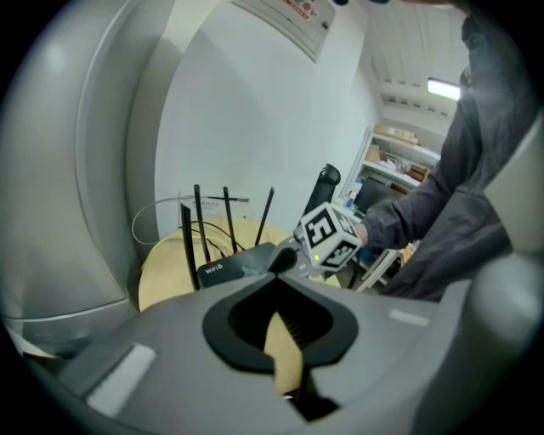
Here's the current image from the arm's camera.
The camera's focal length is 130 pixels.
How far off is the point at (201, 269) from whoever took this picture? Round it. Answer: Around 10 in
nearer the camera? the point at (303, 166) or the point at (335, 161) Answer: The point at (303, 166)
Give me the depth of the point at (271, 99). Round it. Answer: Around 17 in
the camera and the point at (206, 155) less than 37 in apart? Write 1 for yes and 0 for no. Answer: 1
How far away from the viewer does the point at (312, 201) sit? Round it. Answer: Around 42 in
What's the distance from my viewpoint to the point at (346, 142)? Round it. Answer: Around 43 in
